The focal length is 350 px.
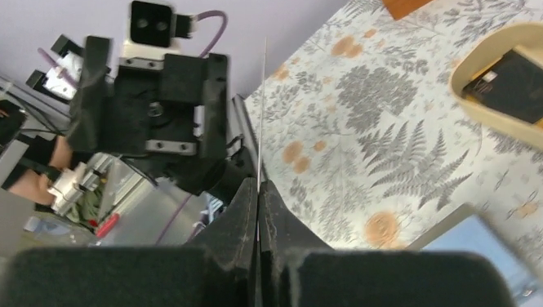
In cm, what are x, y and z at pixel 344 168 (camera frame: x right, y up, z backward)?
(9.5, -1.9, -46.7)

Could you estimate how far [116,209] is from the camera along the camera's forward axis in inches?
38.30

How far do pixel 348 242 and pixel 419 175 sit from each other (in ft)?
0.355

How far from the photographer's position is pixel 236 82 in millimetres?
801

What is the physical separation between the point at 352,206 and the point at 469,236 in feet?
0.474

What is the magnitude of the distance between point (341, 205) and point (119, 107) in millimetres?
278

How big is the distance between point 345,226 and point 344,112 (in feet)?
0.603

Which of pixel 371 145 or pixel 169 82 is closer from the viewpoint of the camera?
pixel 169 82

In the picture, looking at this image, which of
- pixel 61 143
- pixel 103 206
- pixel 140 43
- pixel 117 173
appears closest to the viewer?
pixel 140 43

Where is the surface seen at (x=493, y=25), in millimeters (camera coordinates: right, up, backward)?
(266, 153, -422)

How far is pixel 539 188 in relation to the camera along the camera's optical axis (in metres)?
0.302

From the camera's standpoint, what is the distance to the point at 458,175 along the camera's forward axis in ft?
1.168

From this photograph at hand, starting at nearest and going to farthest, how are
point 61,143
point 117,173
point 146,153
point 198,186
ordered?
point 146,153 < point 198,186 < point 117,173 < point 61,143

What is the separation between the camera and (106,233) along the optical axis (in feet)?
3.007

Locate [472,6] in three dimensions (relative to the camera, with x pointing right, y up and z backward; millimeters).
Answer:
(264, 193, -461)

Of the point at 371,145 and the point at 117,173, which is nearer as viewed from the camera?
the point at 371,145

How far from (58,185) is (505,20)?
146.2cm

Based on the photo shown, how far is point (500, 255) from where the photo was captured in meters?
0.281

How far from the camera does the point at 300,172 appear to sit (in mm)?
523

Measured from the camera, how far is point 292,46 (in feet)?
2.547

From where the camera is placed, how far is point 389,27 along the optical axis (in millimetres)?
559

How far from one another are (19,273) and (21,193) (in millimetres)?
1616

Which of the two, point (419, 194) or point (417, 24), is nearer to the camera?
point (419, 194)
